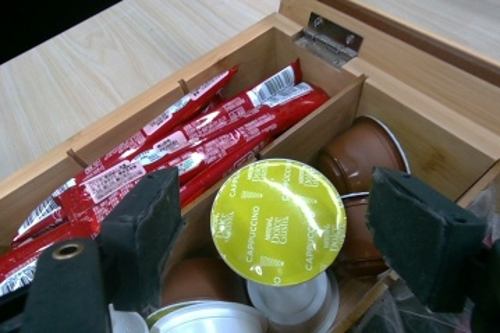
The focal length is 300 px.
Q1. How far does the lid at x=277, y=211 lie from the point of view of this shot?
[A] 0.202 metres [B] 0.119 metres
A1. B

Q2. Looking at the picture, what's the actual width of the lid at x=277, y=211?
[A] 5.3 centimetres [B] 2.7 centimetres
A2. A

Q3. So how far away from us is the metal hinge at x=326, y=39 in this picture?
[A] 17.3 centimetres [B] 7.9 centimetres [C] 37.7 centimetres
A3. A

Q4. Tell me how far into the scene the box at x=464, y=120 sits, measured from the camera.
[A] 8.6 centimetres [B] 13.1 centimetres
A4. B

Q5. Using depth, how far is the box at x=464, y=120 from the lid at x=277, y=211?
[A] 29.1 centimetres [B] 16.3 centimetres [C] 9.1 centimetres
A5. C

